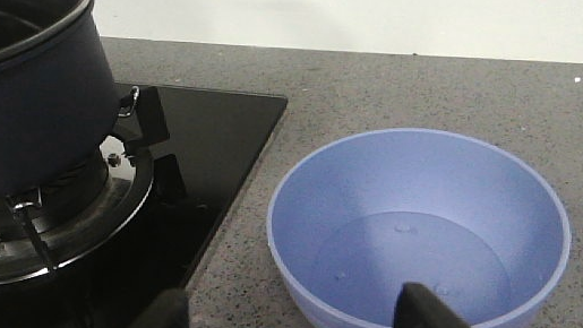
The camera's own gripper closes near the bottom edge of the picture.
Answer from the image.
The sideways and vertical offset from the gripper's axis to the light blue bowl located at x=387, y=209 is 6.1 centimetres to the right and 7.6 centimetres down.
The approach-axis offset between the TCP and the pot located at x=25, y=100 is 20.5 centimetres.
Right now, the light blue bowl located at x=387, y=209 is 24.9 centimetres from the gripper tips.
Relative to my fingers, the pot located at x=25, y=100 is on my left.
